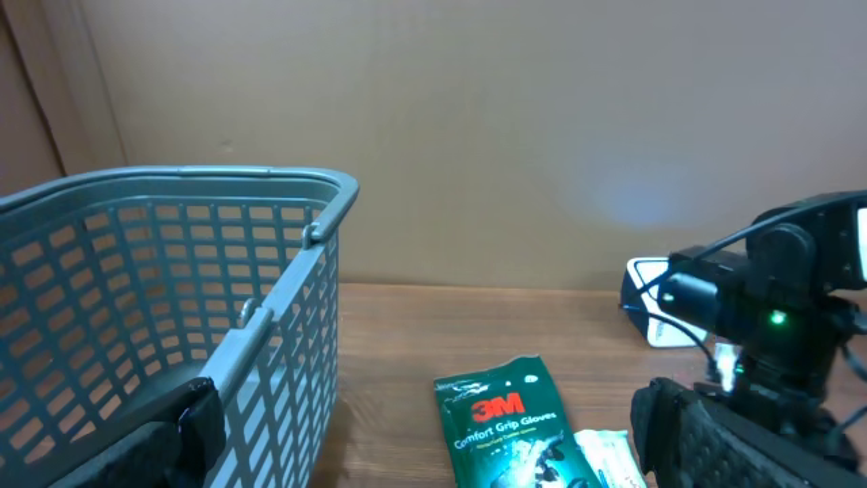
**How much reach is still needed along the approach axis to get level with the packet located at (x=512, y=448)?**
Approx. 23.3 centimetres.

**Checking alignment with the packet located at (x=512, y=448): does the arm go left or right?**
Right.

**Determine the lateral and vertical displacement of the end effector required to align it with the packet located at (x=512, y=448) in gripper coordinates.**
7.8 centimetres right, then 30.2 centimetres down.

